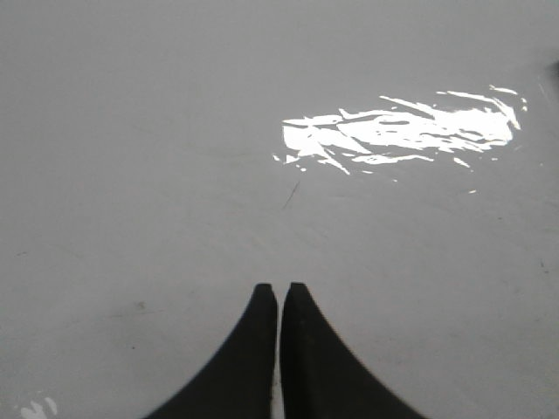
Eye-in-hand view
Ranking pixel (119, 258) and pixel (478, 92) by distance from the camera, which comes out farther?
pixel (478, 92)
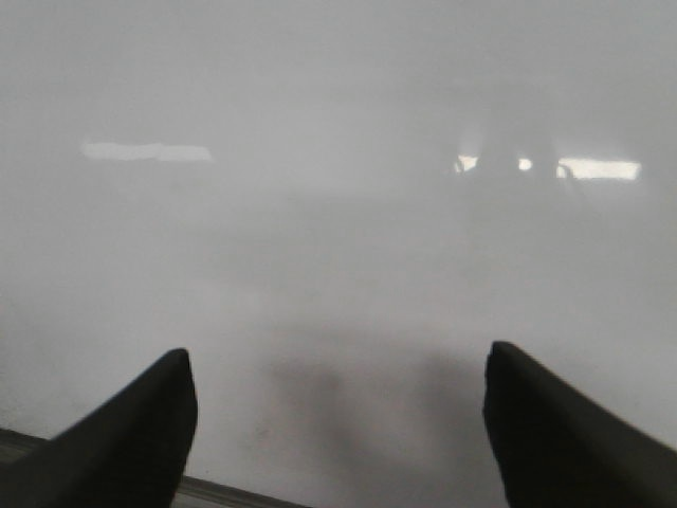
Ranking pixel (573, 96) and pixel (269, 216) by distance from the camera, which comes out farther?
pixel (269, 216)
